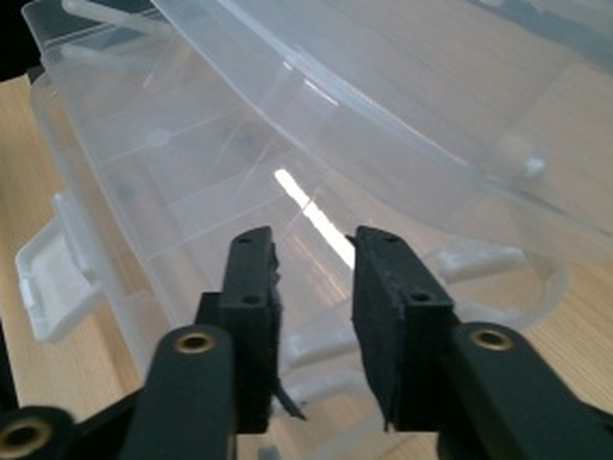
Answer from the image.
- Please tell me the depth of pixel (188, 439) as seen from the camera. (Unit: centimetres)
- That's 5 cm.
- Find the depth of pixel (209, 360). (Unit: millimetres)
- I'd say 65 mm.
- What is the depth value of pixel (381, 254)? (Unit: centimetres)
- I'd say 9 cm.
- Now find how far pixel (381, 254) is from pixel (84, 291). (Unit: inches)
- My estimate is 7 in.
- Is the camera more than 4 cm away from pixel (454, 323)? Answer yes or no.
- Yes.
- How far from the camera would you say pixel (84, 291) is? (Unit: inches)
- Pixel (84, 291) sits about 9 in away.
